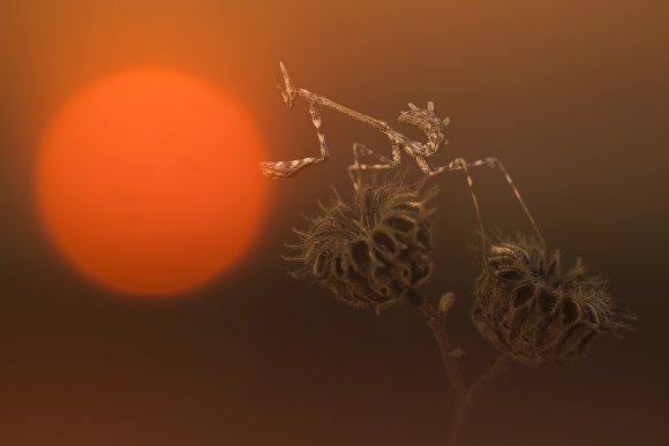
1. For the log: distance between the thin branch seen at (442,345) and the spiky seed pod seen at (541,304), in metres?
0.013 metres
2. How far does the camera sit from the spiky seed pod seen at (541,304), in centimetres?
10.6 centimetres
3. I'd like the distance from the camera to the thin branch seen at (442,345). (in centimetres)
11.3 centimetres
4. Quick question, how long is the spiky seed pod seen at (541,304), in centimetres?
1.8 centimetres
